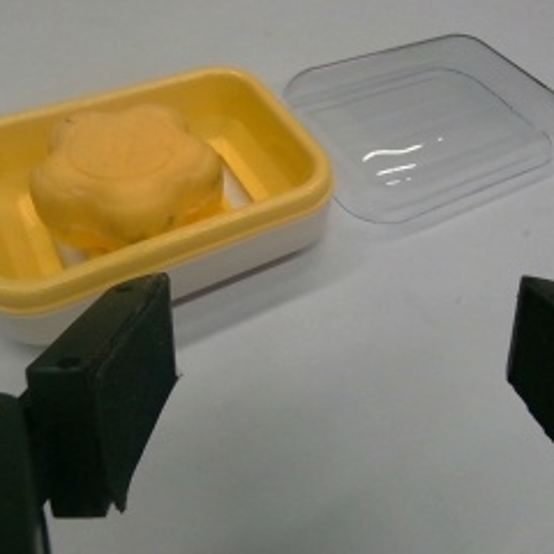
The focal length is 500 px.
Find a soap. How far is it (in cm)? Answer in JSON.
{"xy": [128, 176], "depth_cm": 16.3}
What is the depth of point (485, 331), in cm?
19.2
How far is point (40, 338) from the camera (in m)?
0.160
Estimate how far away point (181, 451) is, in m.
0.157
